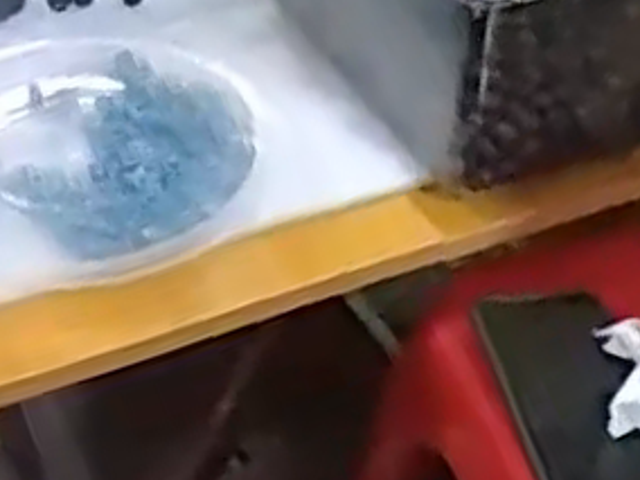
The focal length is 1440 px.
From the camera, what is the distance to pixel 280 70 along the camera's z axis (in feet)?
3.018

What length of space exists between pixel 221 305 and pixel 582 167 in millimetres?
226

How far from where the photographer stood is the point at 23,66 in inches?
34.60

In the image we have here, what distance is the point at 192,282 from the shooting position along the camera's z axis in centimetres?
74.7

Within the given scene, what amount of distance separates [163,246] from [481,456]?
0.209m

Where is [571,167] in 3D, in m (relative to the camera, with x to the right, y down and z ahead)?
(0.143, -0.041, 0.818)

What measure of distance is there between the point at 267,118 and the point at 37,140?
0.147 m

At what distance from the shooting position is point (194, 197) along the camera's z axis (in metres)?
0.779

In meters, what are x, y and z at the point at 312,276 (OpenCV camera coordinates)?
(-0.004, 0.019, 0.774)

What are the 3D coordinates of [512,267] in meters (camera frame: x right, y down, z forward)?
(0.115, 0.016, 0.857)

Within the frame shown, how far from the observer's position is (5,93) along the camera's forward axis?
2.822ft

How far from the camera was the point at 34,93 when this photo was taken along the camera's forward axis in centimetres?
84.4

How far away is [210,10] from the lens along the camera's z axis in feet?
3.180

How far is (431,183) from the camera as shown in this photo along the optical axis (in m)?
0.823

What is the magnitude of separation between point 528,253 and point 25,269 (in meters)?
0.304

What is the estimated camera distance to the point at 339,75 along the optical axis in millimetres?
906
